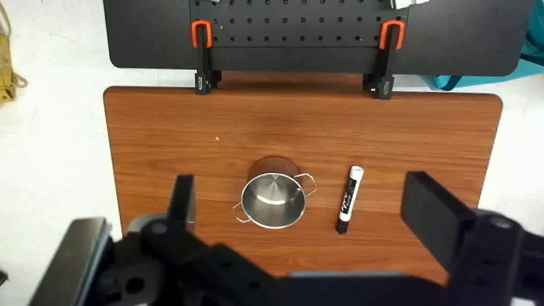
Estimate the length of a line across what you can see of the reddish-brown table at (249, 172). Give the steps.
True size ≈ 60.0 cm
Endpoints: (113, 167), (482, 182)
Size in the image = √((482 - 113)² + (182 - 167)²) = 369 px
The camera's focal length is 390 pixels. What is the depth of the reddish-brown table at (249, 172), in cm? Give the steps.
Depth = focal length · true size / size in the image = 390 · 60.0 / 369 = 63.4 cm
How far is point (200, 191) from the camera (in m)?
0.674
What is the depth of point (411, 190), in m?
0.155
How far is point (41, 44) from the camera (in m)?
1.447
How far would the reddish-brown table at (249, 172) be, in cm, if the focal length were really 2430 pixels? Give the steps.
Depth = focal length · true size / size in the image = 2430 · 60.0 / 369 = 395.1 cm
